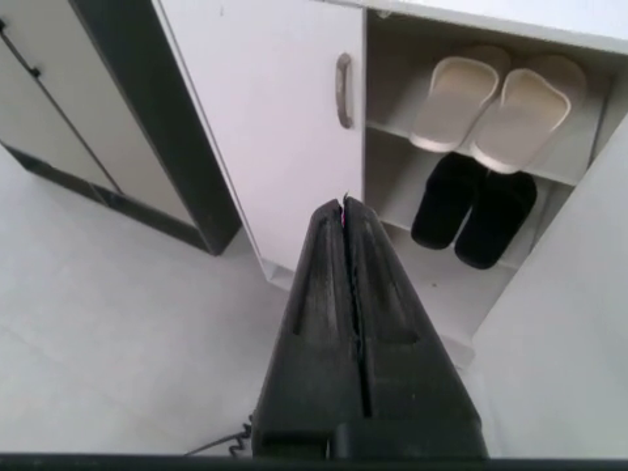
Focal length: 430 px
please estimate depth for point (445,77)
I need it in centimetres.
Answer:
Maybe 64.5 cm.
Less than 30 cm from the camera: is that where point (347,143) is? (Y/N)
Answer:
N
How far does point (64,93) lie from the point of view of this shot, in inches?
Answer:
Somewhere near 35.4 in.
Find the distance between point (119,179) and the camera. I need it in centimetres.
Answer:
About 115.8 cm from the camera.
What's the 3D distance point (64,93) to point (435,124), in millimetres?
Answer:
768 mm
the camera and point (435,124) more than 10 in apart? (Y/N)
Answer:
Y
